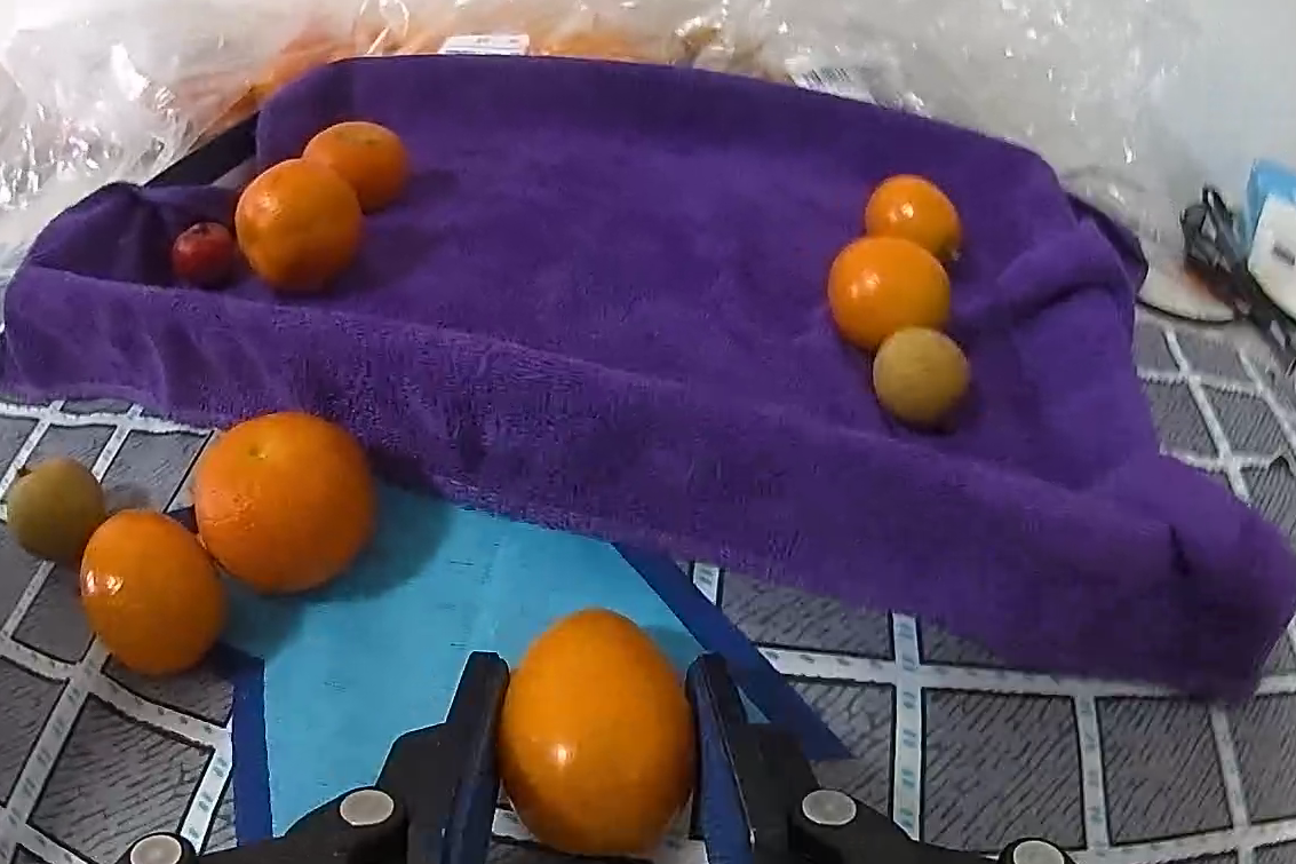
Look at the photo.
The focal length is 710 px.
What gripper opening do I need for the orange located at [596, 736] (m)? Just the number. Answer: 0.029
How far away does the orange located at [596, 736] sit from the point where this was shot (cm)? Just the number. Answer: 9.4
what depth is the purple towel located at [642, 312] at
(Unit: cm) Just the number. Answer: 19.0
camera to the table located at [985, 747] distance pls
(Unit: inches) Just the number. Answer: 4.5
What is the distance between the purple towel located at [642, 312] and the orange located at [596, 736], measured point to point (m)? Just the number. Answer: 0.127
